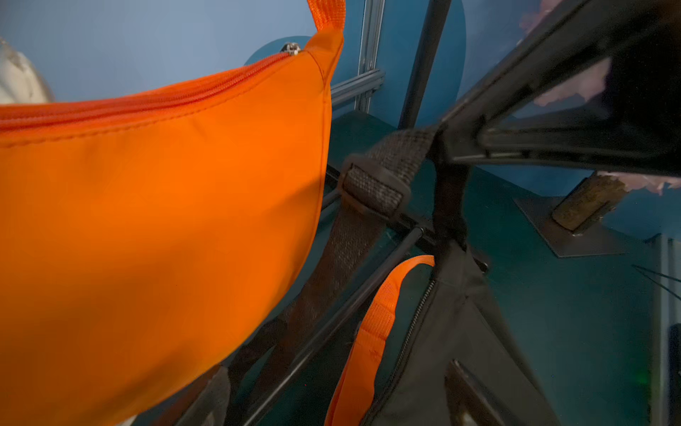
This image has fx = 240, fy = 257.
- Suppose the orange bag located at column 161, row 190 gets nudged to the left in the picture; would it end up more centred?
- No
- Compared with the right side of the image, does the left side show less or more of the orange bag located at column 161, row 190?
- More
